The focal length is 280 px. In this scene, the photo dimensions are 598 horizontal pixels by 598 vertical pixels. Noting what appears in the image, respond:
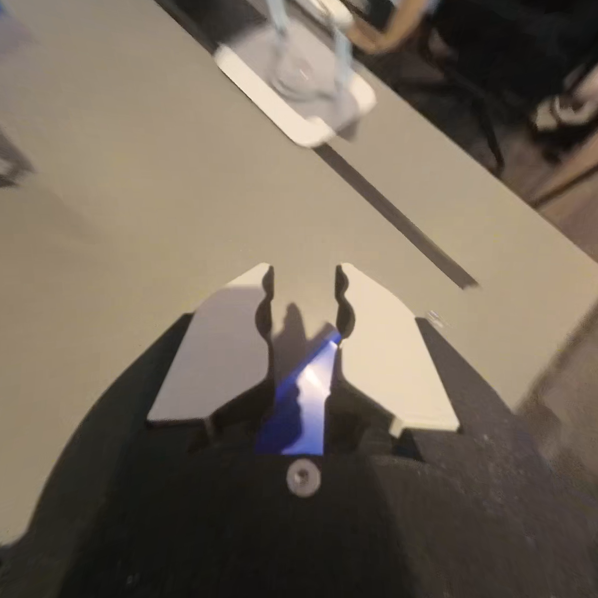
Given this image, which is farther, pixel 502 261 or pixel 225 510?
pixel 502 261

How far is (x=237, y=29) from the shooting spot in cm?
44.9

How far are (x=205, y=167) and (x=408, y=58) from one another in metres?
1.621

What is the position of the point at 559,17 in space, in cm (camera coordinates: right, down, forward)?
(70.3, -76.2, 69.1)

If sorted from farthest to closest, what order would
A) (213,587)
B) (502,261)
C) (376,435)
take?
(502,261) > (376,435) > (213,587)

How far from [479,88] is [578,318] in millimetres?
1023

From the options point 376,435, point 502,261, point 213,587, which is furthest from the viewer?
point 502,261

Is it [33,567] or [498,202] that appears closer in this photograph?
[33,567]

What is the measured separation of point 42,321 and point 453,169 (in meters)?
0.598

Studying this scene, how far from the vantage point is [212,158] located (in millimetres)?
398

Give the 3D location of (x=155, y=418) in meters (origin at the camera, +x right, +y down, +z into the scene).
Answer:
(-0.032, 0.026, 0.064)

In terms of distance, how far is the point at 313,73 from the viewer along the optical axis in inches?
16.63

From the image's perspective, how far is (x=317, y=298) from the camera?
364 mm

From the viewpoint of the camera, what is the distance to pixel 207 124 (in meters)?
0.409

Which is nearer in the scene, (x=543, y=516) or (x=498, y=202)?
(x=543, y=516)

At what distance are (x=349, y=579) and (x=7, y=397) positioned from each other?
44.7 cm

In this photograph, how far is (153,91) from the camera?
41.6 cm

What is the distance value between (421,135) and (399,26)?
21.3 centimetres

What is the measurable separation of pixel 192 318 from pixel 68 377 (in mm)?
345

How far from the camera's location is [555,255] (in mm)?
391

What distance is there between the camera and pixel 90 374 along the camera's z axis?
335 millimetres

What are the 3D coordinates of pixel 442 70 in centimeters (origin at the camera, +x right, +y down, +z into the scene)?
(55.1, -88.0, 100.4)

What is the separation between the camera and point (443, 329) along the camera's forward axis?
14.31 inches
